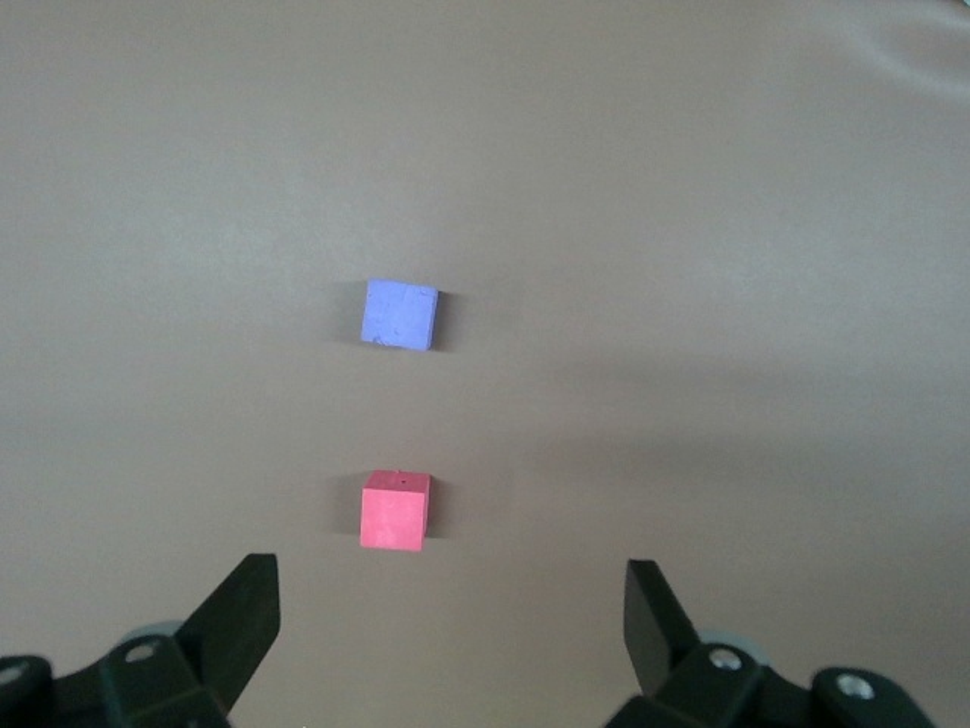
Tell me the along-axis distance from the gripper's tips to the block at pixel (399,310). Use inches. Leave out the unit.
15.2

Tell me the horizontal and vertical moves to align the end effector with the block at pixel (399,310). Use inches. Leave out the unit. Positive means left and down.
[2.9, -3.3]

